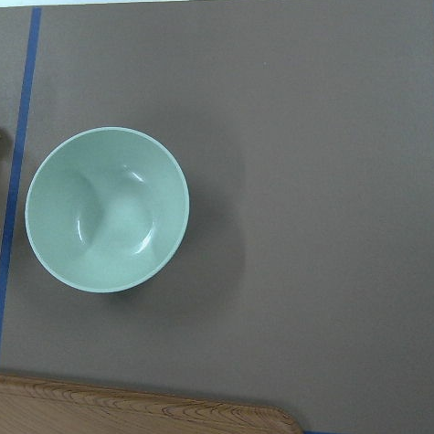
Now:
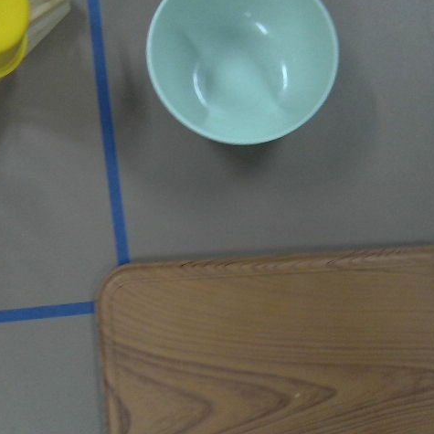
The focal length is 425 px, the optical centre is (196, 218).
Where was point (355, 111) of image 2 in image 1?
[223, 264]
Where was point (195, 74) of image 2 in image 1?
[83, 211]
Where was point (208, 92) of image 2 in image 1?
[93, 230]
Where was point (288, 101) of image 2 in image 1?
[155, 250]
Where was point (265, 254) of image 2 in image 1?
[115, 387]
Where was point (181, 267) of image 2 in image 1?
[34, 385]
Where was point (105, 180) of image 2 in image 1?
out of view
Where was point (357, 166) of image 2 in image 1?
[215, 318]
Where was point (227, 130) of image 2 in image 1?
[95, 268]
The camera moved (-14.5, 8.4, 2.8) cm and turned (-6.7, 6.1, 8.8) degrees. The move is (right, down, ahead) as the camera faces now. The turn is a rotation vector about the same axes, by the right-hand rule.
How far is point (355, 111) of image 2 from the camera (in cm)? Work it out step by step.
Same point in image 1: (223, 264)
Lens distortion: small
Without the rotation = (223, 264) rotated by (6.7, -6.1, -8.8) degrees = (181, 213)
Parallax in x = 181 - 355 = -174 px
Pixels from centre = 181 - 196 = -15 px
Depth = (focal length * move right - pixels from centre * move ahead) / parallax = (425 * (-14.5) - (-15) * 2.8) / (-174) = (-6162.5 - (-42)) / (-174) = -6120.5 / (-174) = 35.2 cm
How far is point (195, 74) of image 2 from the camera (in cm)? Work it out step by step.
Same point in image 1: (83, 211)
Lens distortion: small
Without the rotation = (83, 211) rotated by (6.7, -6.1, -8.8) degrees = (29, 182)
Parallax in x = 29 - 195 = -166 px
Pixels from centre = 29 - 196 = -167 px
Depth = (focal length * move right - pixels from centre * move ahead) / parallax = (425 * (-14.5) - (-167) * 2.8) / (-166) = (-6162.5 - (-467.6)) / (-166) = -5694.9 / (-166) = 34.3 cm
